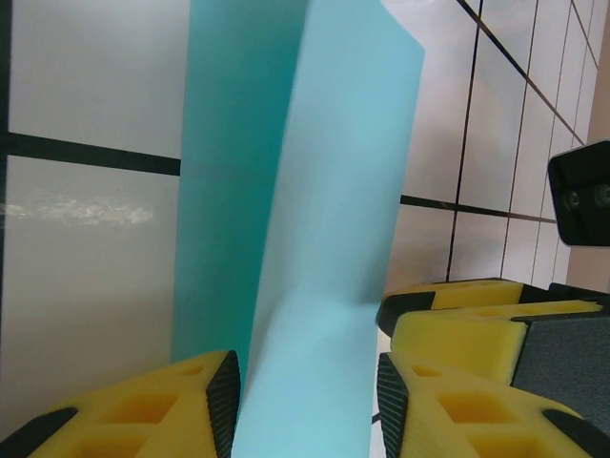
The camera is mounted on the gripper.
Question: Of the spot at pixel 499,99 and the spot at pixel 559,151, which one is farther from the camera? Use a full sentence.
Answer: Between the spot at pixel 559,151 and the spot at pixel 499,99, the greater distance from the camera belongs to the spot at pixel 559,151.

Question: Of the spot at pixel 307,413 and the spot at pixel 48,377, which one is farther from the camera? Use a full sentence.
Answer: Between the spot at pixel 48,377 and the spot at pixel 307,413, the greater distance from the camera belongs to the spot at pixel 307,413.

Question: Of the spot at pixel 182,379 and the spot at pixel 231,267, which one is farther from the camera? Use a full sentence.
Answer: Between the spot at pixel 231,267 and the spot at pixel 182,379, the greater distance from the camera belongs to the spot at pixel 231,267.

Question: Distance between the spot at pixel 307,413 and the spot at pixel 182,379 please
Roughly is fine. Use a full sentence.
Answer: The vector from the spot at pixel 307,413 to the spot at pixel 182,379 has a length of 3 inches.

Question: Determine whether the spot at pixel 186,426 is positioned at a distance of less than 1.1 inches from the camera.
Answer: No.

